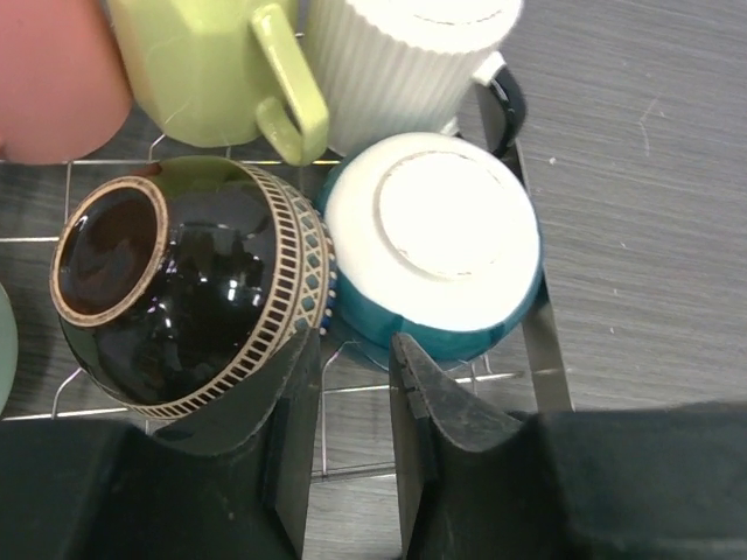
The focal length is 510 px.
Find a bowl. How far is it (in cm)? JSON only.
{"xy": [194, 271], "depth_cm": 15.8}
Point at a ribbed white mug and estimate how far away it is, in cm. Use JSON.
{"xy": [399, 53], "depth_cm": 19.3}
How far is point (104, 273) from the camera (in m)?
0.16
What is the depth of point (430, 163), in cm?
20.5
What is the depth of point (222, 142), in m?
0.26
